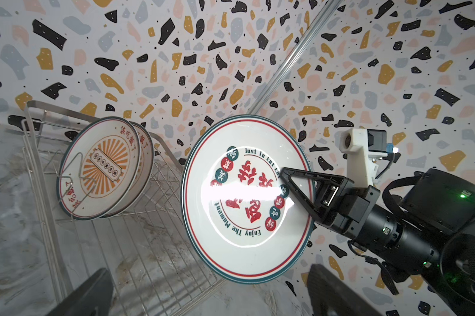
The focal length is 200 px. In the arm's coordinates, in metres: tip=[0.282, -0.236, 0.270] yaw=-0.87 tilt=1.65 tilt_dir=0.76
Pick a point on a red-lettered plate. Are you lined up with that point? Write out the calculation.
Red-lettered plate: pixel (245, 200)
Going straight down, the gripper lands: below the image
Offset right in the image ~ 0.072 m
Offset up in the image ~ 0.162 m
Image right, in the arm's axes = (cos(yaw), sin(yaw)) = (cos(-0.87), sin(-0.87)) = (0.645, -0.764)
Image up, in the arm's axes = (-sin(yaw), cos(yaw)) = (0.764, 0.645)
Move = offset right * image right + offset up * image up = 0.072 * (0.645, -0.764) + 0.162 * (0.764, 0.645) = (0.170, 0.049) m
Goal = tip + move = (0.282, -0.236) + (0.170, 0.049) = (0.452, -0.187) m
Distance to move = sqrt(0.170**2 + 0.049**2) = 0.177 m
Lined up (within 0.02 m)? 0.177 >= 0.02, so no
